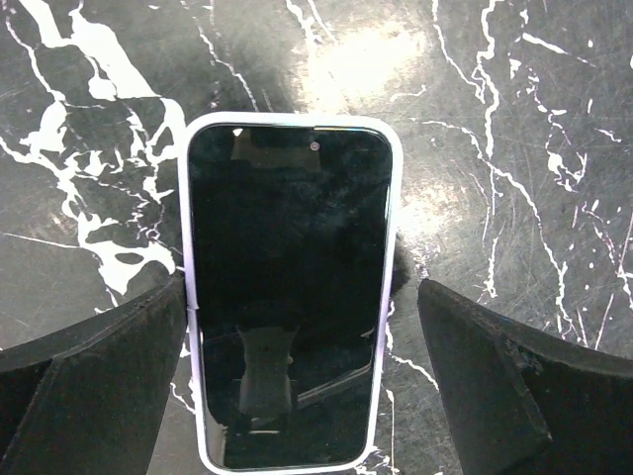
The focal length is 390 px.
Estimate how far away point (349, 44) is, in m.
0.130
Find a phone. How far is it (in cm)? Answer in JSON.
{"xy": [291, 195], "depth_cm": 13.4}
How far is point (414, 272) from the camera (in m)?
0.160
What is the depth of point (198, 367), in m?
0.151
